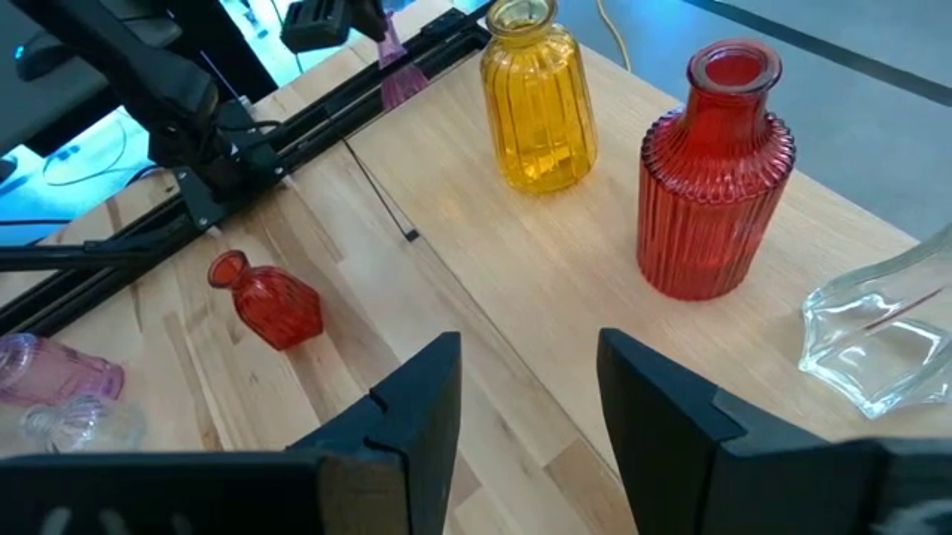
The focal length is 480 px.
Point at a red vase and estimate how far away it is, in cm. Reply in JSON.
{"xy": [714, 170], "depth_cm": 18.9}
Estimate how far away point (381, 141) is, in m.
0.38
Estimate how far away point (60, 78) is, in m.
0.77
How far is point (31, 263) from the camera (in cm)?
50.4
